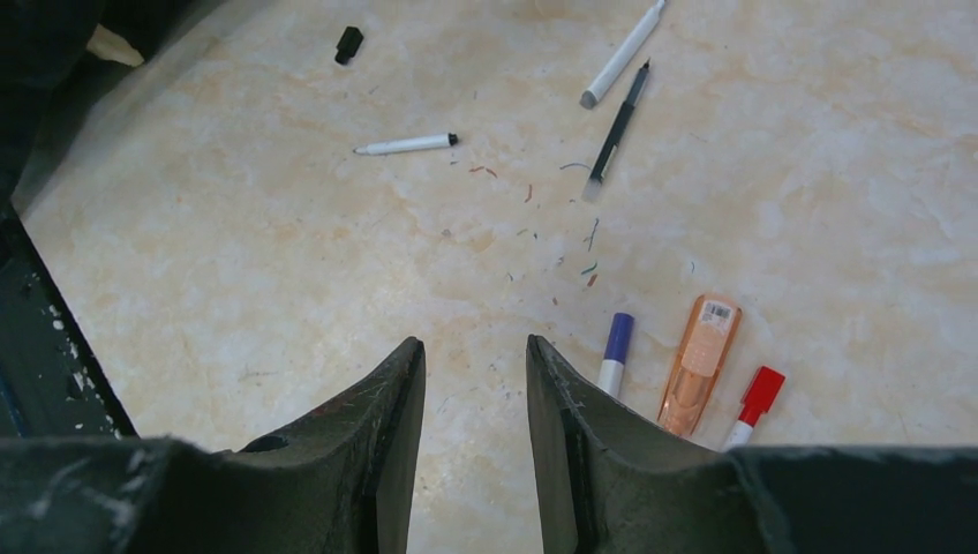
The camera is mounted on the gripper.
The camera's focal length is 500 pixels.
(1) If y counts upward from the bottom of the image, does max(y of the purple-capped pen near (619, 337), y of the black cap near (351, 39)) equal the y of the purple-capped pen near (619, 337)?
Solution: no
(2) If a tool sits on the right side of the black cap near (351, 39) in the camera's view and pushes it sideways, will the black cap near (351, 39) move away from the gripper?
Solution: yes
(3) If the purple-capped pen near (619, 337) were turned to face toward the black cap near (351, 39), which way would it face in the image, left or right?
Solution: left
(4) From the camera's view, does putting your hand on the left side of the white marker pen near (439, 141) and pushing move the white marker pen near (439, 141) toward the purple-capped pen near (619, 337)?
Solution: yes
